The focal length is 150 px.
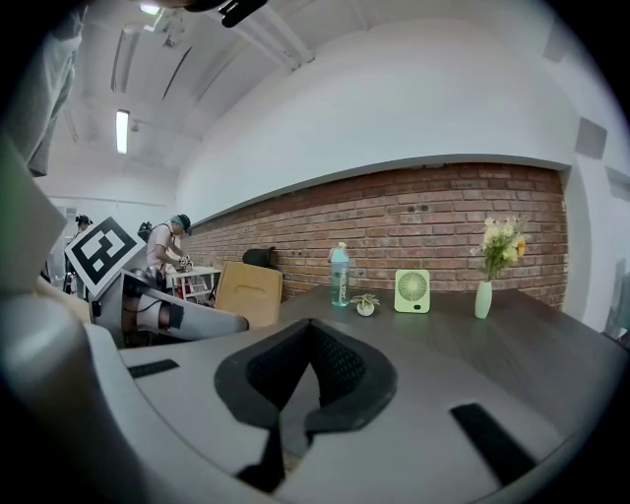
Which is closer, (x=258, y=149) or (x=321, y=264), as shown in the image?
(x=321, y=264)

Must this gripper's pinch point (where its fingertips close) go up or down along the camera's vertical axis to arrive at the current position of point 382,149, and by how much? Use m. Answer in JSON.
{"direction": "up", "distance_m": 0.563}

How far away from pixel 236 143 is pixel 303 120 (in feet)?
3.017

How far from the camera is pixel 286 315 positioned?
0.540 m

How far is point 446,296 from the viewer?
0.549 m

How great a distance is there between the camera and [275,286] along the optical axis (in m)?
0.186

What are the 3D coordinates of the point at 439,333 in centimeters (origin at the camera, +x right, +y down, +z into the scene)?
(36.0, 24.5, 32.0)

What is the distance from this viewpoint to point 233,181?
51.24 inches

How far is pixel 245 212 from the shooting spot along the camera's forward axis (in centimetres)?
140.8

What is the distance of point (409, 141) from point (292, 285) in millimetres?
1171

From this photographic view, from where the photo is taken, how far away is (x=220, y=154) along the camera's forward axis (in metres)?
1.503

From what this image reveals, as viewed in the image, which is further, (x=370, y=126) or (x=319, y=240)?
(x=319, y=240)

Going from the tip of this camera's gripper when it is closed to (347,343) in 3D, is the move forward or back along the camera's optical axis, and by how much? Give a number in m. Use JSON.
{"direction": "back", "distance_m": 0.036}

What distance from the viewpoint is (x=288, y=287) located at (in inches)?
44.56

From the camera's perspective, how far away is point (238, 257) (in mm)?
1483

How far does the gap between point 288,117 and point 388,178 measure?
91.2 cm

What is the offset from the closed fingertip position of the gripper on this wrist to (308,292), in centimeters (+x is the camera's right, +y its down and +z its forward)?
(-2.9, 19.6, 71.3)

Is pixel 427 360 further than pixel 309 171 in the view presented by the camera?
No

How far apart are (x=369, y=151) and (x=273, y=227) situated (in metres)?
0.897

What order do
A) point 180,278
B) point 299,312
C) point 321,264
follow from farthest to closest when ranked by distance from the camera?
point 180,278
point 321,264
point 299,312

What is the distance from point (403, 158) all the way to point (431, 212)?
1.017ft

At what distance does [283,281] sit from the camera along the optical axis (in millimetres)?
1158

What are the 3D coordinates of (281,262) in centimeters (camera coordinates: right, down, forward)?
(-27.1, 10.8, 116.8)

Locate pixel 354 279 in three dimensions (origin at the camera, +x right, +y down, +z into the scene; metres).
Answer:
(0.241, 0.183, 0.869)

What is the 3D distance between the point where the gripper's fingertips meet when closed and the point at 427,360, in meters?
0.352

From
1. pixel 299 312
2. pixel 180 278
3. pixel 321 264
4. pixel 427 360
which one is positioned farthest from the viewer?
pixel 180 278

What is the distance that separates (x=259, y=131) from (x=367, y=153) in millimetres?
1075
